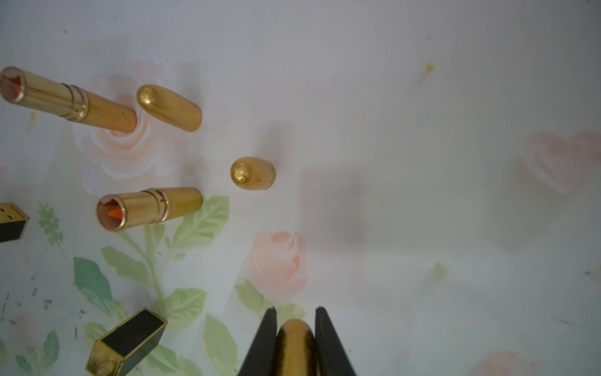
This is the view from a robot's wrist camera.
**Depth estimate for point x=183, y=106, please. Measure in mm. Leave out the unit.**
130

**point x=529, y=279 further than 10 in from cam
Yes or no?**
No.

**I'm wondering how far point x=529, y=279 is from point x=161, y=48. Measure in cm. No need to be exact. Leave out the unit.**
28

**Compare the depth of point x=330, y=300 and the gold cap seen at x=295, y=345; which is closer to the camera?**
gold cap seen at x=295, y=345

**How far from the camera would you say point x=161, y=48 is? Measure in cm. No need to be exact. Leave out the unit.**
15

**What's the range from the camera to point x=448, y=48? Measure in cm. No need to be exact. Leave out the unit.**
12

